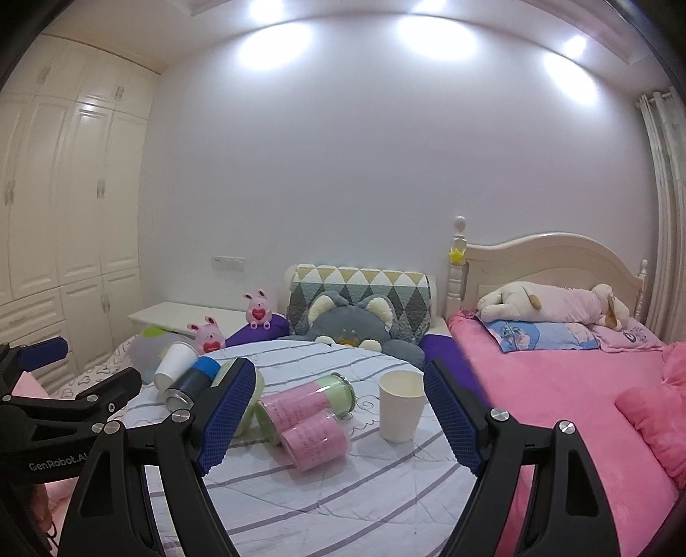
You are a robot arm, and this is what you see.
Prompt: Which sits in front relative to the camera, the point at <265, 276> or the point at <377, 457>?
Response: point at <377, 457>

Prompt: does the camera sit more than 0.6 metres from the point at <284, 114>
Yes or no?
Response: Yes

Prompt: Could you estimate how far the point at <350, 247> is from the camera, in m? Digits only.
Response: 1.33

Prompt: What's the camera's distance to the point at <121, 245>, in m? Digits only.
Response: 1.45

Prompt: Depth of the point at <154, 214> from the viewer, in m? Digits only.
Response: 1.51

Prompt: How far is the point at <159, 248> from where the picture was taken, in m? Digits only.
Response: 1.57

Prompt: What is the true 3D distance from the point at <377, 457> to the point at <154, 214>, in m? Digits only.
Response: 2.01

